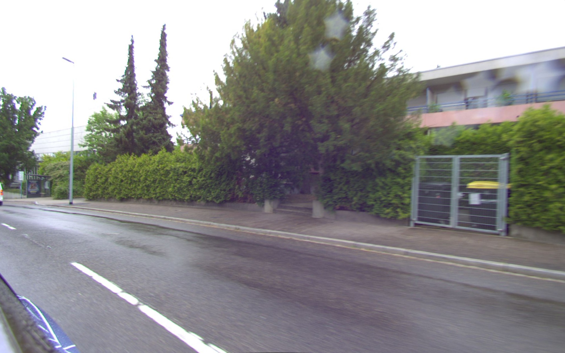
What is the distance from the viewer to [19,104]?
43.5 metres

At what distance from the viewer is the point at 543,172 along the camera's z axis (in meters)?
6.80

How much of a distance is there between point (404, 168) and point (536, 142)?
3.08 meters

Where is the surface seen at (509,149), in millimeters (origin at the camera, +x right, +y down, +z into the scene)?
(6795, -749, 8612)

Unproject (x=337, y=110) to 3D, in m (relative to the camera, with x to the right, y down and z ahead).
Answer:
(1.54, -1.65, 7.66)

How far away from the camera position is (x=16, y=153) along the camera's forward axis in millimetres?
42603

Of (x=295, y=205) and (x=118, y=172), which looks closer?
(x=295, y=205)

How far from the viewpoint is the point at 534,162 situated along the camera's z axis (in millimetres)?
7008

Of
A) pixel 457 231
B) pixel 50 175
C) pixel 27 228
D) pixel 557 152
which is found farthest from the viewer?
pixel 50 175

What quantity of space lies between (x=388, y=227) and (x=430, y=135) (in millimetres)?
3862

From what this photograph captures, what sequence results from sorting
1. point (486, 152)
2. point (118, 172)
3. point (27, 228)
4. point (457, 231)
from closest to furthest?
1. point (457, 231)
2. point (486, 152)
3. point (27, 228)
4. point (118, 172)

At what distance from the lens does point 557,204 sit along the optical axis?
21.6ft

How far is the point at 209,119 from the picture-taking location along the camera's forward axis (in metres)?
10.9

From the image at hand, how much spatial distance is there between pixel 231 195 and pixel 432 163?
28.5 ft

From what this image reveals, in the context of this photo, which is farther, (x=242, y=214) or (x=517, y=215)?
(x=242, y=214)

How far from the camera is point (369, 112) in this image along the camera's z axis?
27.2ft

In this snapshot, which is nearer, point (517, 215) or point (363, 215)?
point (517, 215)

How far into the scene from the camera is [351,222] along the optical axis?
393 inches

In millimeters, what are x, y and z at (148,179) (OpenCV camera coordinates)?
(-8403, 251, 18972)

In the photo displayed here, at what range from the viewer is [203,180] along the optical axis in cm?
1519

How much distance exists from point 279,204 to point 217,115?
489cm

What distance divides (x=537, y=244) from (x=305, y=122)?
21.8 ft

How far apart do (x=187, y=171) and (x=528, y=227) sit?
568 inches
